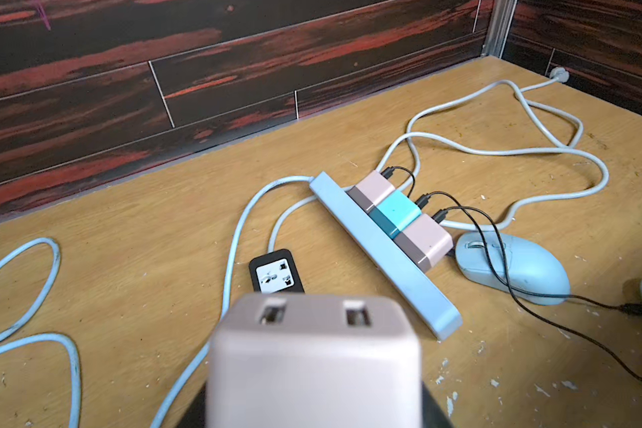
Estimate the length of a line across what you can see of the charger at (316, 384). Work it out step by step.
Real span ≈ 4.1 cm
Opposite edges: (206, 384), (422, 384)
Apparent span = 422 − 206 = 216 px
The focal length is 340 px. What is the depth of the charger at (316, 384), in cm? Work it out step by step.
Depth = focal length × real span ÷ apparent span = 340 × 4.1 ÷ 216 = 6.5 cm
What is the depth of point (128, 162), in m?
0.551
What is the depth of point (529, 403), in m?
0.278
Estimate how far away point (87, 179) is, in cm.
53.5
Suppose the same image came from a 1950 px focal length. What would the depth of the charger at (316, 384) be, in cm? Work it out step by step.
Depth = focal length × real span ÷ apparent span = 1950 × 4.1 ÷ 216 = 37.0 cm
